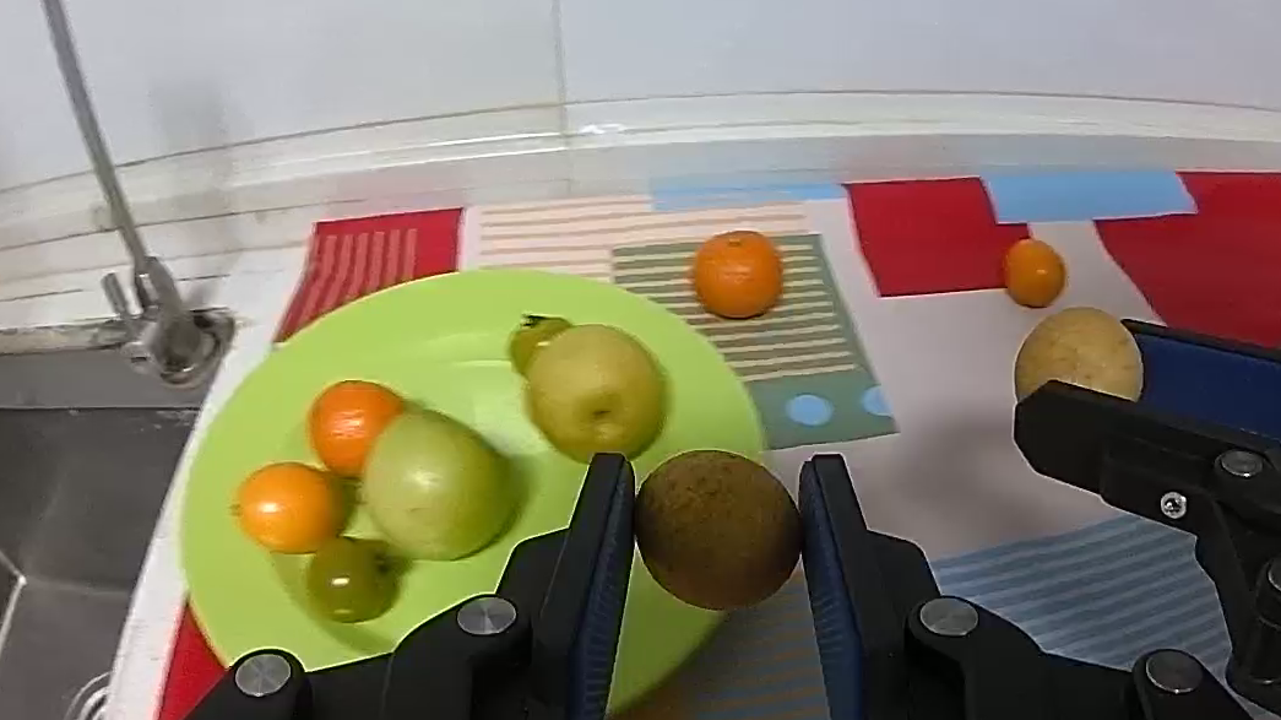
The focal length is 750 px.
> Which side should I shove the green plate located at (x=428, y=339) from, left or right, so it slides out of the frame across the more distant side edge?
left
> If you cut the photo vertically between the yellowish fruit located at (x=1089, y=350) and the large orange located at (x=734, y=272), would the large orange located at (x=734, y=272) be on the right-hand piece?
no
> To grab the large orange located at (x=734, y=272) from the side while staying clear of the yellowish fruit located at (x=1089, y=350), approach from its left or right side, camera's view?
left
